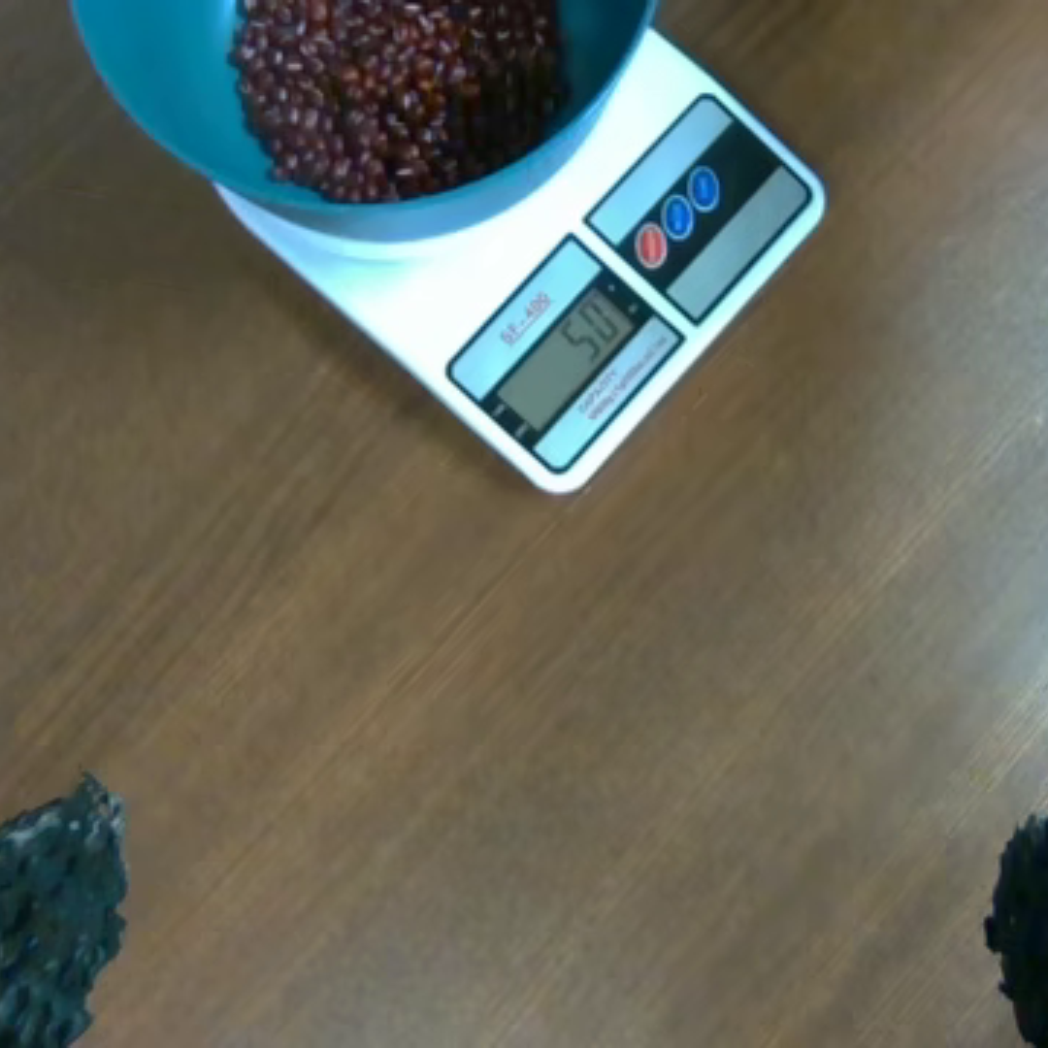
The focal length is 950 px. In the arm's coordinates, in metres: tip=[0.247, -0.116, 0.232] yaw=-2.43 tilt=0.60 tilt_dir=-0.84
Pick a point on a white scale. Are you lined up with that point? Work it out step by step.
White scale: at (551, 310)
Where the gripper would land if lowered straight down: (580, 719)
Offset right in the image ≈ -0.012 m
Offset up in the image ≈ 0.142 m
Image right, in the arm's axes = (cos(yaw), sin(yaw)) = (cos(-2.43), sin(-2.43)) = (-0.757, -0.653)
Image up, in the arm's axes = (-sin(yaw), cos(yaw)) = (0.653, -0.757)
Move = offset right · image right + offset up · image up = -0.012 · (-0.757, -0.653) + 0.142 · (0.653, -0.757) = (0.102, -0.100) m
Goal = tip + move = (0.247, -0.116) + (0.102, -0.100) = (0.349, -0.216) m
Length of the move = √(0.102² + (-0.100)²) = 0.143 m
Lined up (within 0.02 m)? 0.143 ≥ 0.02, so no
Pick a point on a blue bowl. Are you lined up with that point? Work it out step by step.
Blue bowl: at (155, 42)
Where the gripper would land if lowered straight down: (580, 719)
Offset right in the image ≈ -0.132 m
Offset up in the image ≈ 0.205 m
Image right, in the arm's axes = (cos(yaw), sin(yaw)) = (cos(-2.43), sin(-2.43)) = (-0.757, -0.653)
Image up, in the arm's axes = (-sin(yaw), cos(yaw)) = (0.653, -0.757)
Move = offset right · image right + offset up · image up = -0.132 · (-0.757, -0.653) + 0.205 · (0.653, -0.757) = (0.234, -0.069) m
Goal = tip + move = (0.247, -0.116) + (0.234, -0.069) = (0.481, -0.185) m
Length of the move = √(0.234² + (-0.069)²) = 0.244 m
Lined up (within 0.02 m)? 0.244 ≥ 0.02, so no
